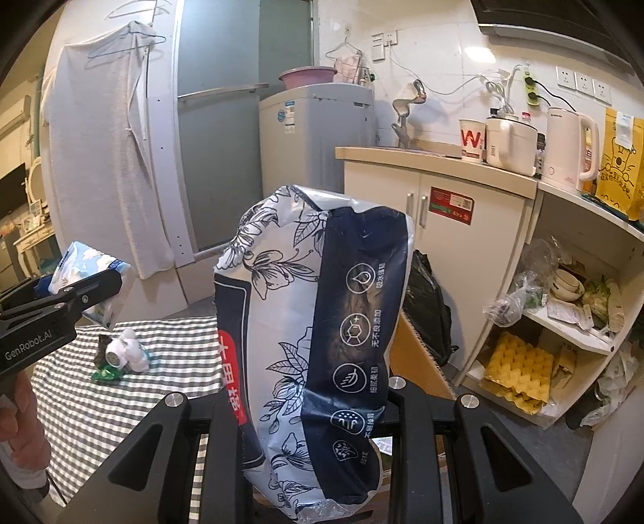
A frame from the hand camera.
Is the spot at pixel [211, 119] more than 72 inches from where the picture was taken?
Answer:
no
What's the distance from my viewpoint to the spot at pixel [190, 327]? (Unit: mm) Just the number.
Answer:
440
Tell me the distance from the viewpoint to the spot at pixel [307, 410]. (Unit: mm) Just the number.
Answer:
64
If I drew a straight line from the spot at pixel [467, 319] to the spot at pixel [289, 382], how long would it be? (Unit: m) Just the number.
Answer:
0.820
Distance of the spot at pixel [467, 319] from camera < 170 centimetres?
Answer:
yes
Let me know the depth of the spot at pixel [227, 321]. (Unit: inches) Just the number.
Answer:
2.6
